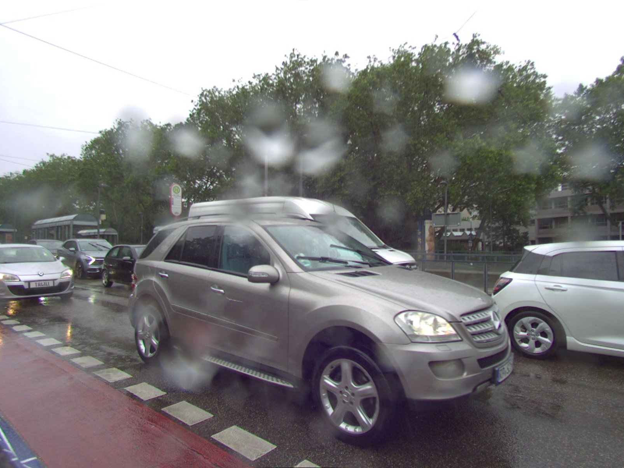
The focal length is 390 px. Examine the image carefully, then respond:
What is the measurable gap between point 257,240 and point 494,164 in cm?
3176

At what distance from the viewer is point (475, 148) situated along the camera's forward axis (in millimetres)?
29201

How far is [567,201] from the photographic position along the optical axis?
5766 centimetres

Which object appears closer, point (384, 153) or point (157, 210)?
point (384, 153)

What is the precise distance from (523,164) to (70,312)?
29.6 metres

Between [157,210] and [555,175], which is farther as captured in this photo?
[157,210]

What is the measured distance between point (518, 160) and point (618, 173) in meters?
30.4

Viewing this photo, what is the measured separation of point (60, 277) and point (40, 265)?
0.52 m

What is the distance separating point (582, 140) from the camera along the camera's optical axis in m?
41.7

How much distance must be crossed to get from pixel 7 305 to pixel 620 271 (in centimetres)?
1151

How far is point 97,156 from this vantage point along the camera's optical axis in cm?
6663

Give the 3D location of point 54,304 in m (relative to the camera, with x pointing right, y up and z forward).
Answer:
(-6.24, -1.65, 9.30)

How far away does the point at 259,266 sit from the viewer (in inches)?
139

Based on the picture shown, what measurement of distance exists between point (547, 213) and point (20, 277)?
71.3 m

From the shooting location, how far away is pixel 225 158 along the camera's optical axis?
151 feet

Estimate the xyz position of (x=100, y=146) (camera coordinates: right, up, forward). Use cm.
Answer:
(-3366, 1355, 6119)

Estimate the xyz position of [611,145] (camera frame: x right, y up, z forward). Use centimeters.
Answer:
(3027, 869, 3984)

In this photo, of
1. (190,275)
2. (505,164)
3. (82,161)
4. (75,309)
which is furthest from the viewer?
(82,161)

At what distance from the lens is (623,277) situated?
4553 mm

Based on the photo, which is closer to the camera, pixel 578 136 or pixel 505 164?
pixel 505 164

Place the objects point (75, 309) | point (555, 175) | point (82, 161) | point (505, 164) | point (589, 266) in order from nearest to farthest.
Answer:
point (589, 266), point (75, 309), point (505, 164), point (555, 175), point (82, 161)

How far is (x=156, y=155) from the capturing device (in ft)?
173

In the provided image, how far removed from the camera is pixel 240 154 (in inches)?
1943
